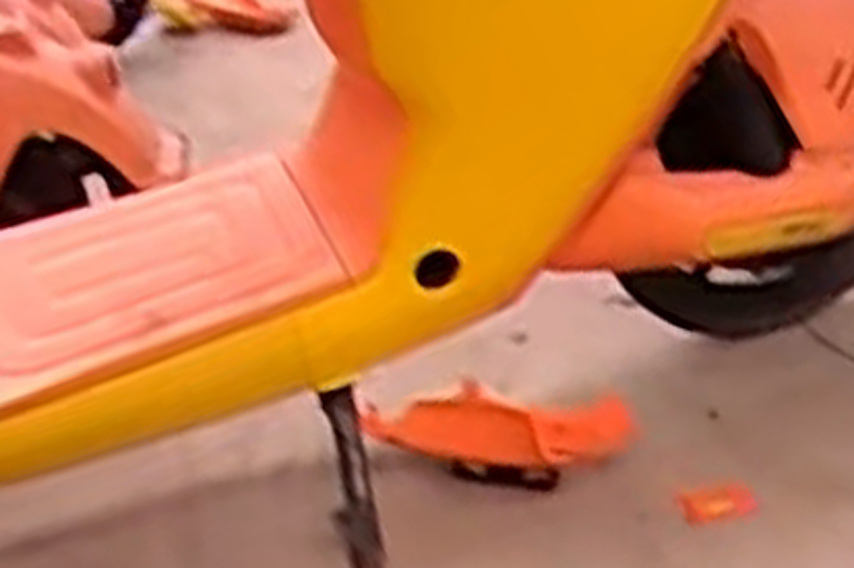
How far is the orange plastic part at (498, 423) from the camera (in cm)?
154.4
